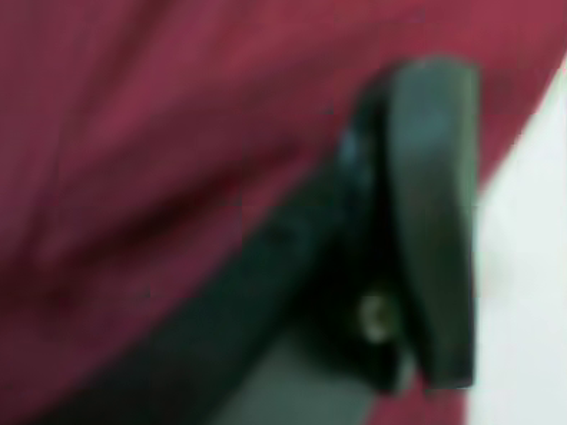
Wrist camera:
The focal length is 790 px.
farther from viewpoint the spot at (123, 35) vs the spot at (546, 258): the spot at (123, 35)
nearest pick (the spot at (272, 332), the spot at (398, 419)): the spot at (272, 332)
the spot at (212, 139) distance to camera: 21.7cm
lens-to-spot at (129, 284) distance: 21.7cm
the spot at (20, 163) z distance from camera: 22.9cm
